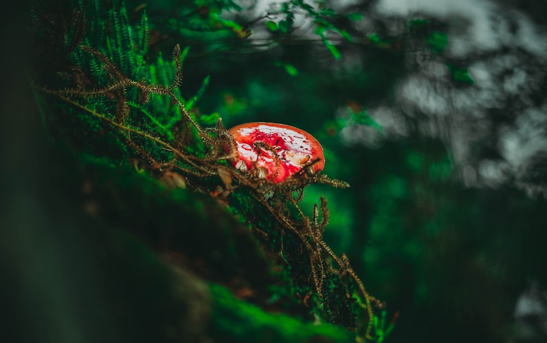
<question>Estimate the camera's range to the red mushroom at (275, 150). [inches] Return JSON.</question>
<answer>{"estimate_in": 12.8}</answer>
